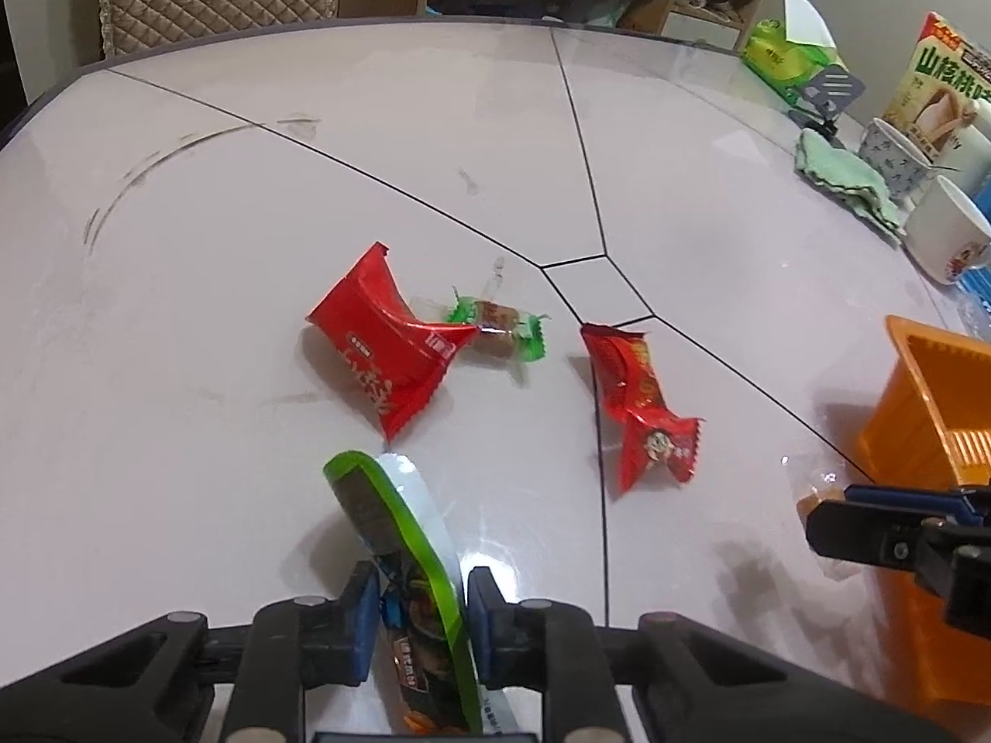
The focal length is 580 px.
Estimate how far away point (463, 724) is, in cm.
13.1
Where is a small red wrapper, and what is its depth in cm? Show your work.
Location: (400, 357)
Endpoints: (329, 292), (435, 387)
Size in the image = sqrt((435 - 329)^2 + (387 - 292)^2) = 142 px
Real size ≈ 5.3 cm
Depth = focal length * real size / size in the image = 580 * 5.3 / 142 = 21.6 cm
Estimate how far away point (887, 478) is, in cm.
23.0
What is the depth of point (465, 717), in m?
0.130
